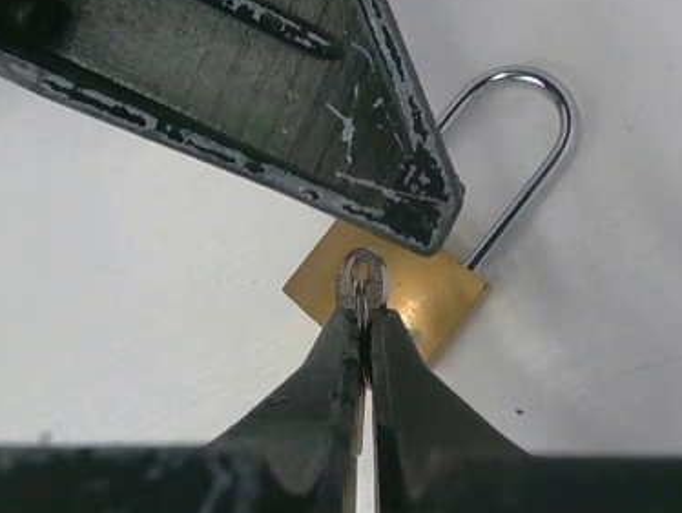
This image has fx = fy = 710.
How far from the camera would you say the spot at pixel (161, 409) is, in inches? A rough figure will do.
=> 11 in
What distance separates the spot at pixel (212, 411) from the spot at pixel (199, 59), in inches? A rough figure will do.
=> 7 in
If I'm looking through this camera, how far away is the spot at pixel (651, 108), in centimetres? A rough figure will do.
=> 23 cm
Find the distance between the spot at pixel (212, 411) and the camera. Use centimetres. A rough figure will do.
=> 26 cm
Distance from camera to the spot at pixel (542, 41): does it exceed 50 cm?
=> No
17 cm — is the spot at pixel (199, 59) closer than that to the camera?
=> Yes
